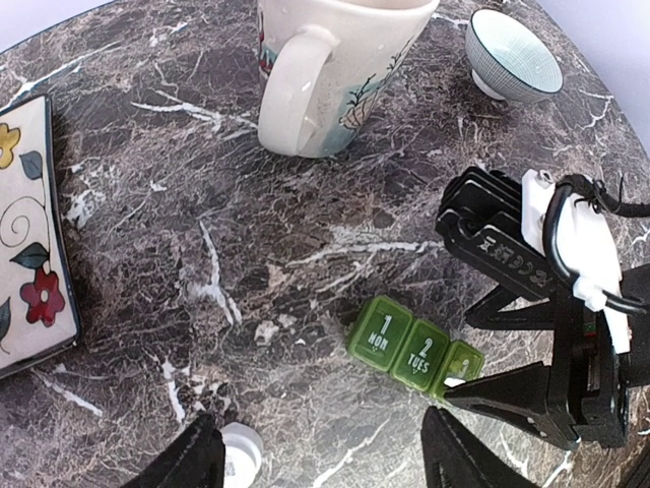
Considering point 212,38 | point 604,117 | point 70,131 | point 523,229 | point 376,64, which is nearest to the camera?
point 523,229

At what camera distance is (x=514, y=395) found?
0.126 m

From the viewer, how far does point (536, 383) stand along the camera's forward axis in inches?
4.60

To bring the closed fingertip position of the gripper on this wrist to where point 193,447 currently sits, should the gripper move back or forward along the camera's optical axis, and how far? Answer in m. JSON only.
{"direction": "back", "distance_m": 0.022}

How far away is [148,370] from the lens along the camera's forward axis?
190 millimetres

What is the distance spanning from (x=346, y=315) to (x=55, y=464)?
231mm

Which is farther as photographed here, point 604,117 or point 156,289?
point 604,117

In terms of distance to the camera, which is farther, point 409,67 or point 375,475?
point 409,67

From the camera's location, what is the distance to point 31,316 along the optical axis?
0.172 m

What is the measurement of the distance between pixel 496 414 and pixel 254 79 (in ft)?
0.956

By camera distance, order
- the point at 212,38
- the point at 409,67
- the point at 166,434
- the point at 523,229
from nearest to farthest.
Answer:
1. the point at 523,229
2. the point at 166,434
3. the point at 212,38
4. the point at 409,67

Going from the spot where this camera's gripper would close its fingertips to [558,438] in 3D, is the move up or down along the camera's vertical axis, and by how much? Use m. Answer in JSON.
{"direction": "down", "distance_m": 0.039}

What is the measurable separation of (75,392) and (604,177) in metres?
0.552

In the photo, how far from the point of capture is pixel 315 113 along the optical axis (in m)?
0.190

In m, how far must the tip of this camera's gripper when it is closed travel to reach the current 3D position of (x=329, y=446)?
0.126

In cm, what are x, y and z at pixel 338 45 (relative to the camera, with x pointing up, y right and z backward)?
(8.7, 1.0, -13.5)

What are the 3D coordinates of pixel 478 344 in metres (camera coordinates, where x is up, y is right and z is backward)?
(-0.072, 0.119, -0.230)

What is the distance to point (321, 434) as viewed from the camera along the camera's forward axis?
0.196 metres

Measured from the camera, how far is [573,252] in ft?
0.291

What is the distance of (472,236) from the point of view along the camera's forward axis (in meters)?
0.108

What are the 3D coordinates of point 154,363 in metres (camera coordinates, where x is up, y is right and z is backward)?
(-0.073, -0.100, -0.192)

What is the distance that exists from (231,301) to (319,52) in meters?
0.152

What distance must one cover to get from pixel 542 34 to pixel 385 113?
372 mm

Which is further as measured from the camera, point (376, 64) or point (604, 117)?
point (604, 117)

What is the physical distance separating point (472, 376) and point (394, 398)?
2.08 inches

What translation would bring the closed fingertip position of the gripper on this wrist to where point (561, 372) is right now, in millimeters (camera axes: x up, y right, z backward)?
(4, 94, -16)

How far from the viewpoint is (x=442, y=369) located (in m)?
0.194
